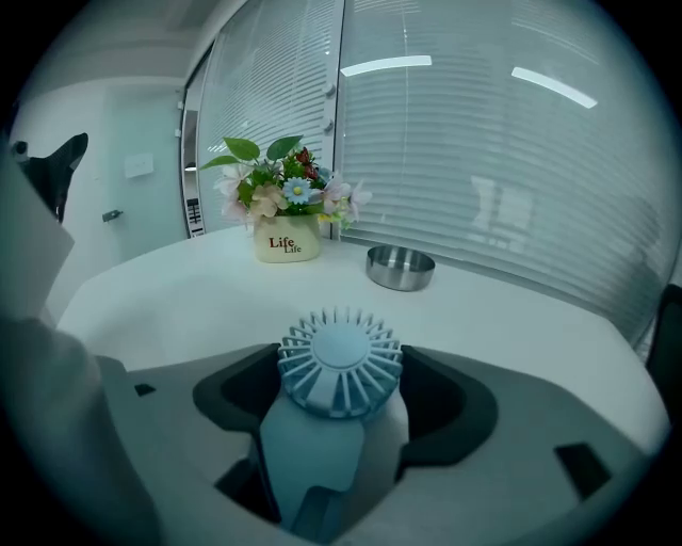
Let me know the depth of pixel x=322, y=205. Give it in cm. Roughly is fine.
Depth: 23 cm.
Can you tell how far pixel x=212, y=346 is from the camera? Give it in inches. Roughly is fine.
Estimated at 4 in.
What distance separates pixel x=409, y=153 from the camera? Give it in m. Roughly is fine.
Approximately 0.27 m.
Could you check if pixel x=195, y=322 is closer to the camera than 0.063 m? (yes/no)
No
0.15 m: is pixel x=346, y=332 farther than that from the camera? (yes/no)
No
